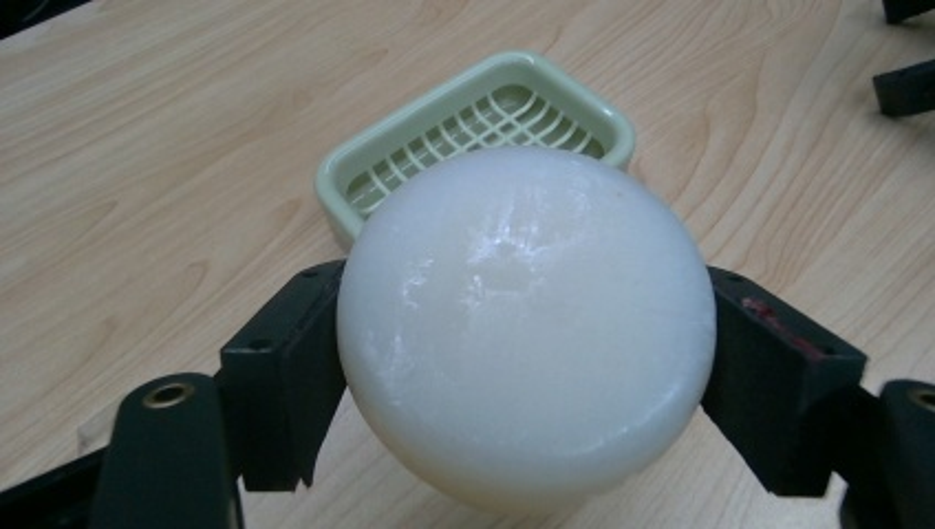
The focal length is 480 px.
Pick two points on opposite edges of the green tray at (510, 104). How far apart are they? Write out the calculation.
Physical size ≈ 12.5 cm
Edges: (315, 180), (602, 100)
Size in the image = √((602 - 315)² + (180 - 100)²) = 298 px
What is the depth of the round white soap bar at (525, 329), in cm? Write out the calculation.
Physical size ≈ 5.5 cm
Edges: (338, 329), (713, 329)
Size in the image = 713 - 338 = 375 px
Distance from the camera = focal length · physical size / size in the image = 480 · 5.5 / 375 = 7.0 cm
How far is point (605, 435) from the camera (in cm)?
6.1
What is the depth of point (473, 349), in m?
0.063
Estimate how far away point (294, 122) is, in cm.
25.3
